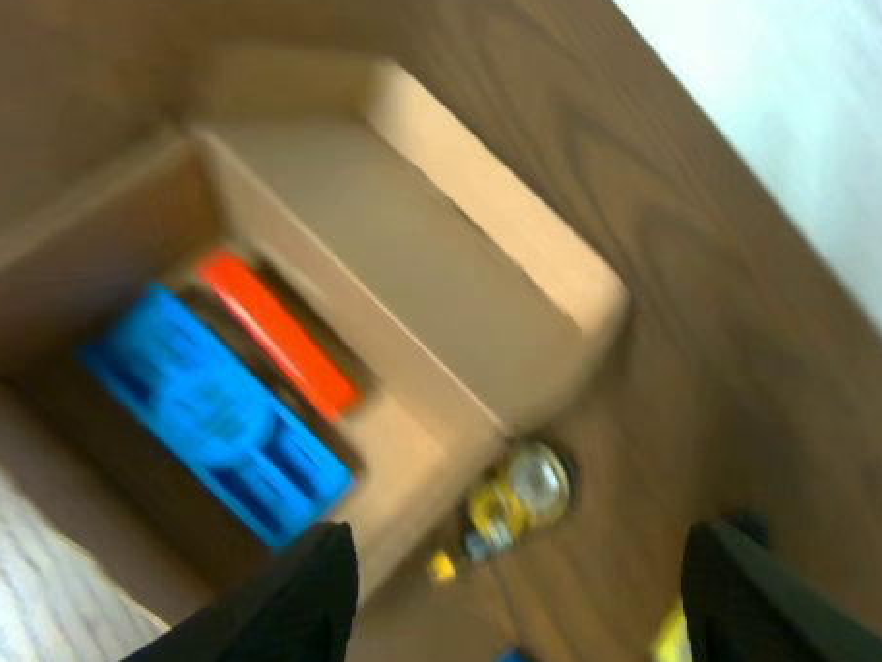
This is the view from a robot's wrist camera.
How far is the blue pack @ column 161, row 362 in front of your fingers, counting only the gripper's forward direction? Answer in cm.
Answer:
approximately 21 centimetres
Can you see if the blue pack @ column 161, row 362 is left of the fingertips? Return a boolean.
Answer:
true
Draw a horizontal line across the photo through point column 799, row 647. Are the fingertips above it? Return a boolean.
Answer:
true
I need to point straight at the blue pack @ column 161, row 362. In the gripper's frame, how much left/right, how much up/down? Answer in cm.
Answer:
18 centimetres to the left; 7 centimetres down
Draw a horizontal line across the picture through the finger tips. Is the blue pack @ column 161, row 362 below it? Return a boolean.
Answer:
false
